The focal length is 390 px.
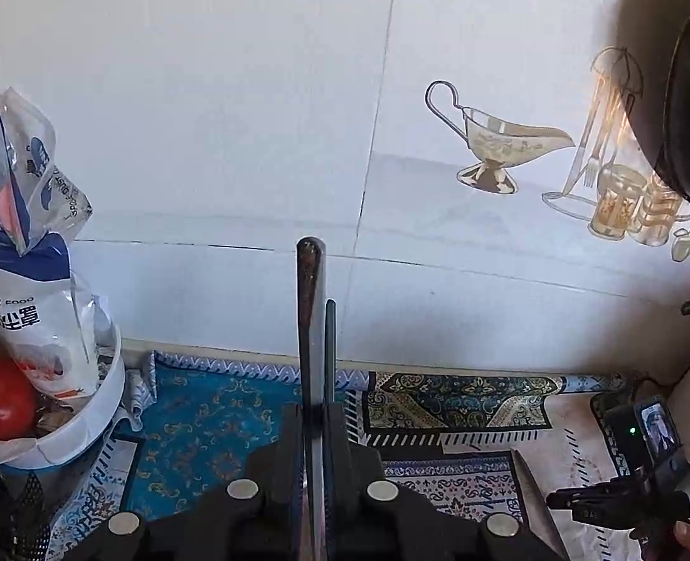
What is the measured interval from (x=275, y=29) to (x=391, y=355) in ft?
1.069

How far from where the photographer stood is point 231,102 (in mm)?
254

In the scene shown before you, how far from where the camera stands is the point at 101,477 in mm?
286

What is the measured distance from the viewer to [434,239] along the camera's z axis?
32.7cm

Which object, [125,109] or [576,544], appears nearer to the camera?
[125,109]

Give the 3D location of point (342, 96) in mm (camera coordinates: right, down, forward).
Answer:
(0, -133, 256)

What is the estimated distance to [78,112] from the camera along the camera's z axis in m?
0.239

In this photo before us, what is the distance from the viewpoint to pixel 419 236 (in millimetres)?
326

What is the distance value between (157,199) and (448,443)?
14.97 inches

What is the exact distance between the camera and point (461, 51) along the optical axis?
235 mm

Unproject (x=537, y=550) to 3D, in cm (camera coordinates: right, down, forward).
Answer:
(3.8, 4.9, 5.3)

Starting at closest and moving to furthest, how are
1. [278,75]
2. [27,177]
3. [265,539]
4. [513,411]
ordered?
[265,539]
[27,177]
[278,75]
[513,411]

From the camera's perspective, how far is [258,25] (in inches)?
8.70

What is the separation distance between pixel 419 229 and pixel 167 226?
0.218 meters

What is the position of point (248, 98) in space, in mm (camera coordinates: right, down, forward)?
(-67, -134, 253)

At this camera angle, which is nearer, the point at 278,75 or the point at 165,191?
the point at 278,75

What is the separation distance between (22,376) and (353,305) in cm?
31.1

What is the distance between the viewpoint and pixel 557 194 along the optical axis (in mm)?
299

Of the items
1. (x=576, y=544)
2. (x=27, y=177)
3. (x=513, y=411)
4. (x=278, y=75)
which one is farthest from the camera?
(x=513, y=411)

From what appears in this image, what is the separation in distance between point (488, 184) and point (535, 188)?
46 mm

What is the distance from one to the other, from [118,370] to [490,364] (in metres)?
0.391

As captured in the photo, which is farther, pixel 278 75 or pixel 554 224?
pixel 554 224

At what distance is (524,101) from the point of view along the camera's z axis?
0.253 m
